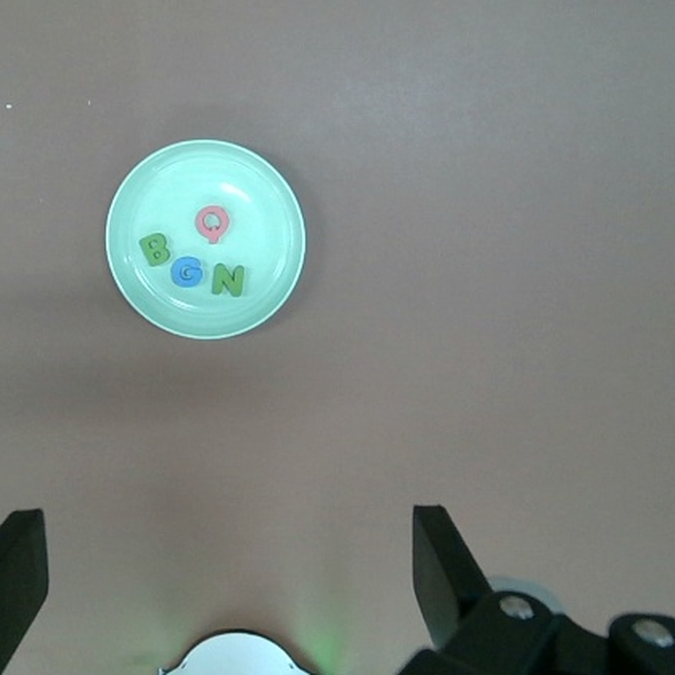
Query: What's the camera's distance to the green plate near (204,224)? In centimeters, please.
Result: roughly 63.5 centimeters
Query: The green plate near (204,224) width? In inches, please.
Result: roughly 7.8 inches
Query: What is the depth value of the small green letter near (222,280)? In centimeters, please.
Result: roughly 64.3 centimeters
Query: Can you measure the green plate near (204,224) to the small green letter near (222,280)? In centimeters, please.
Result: roughly 6.0 centimeters
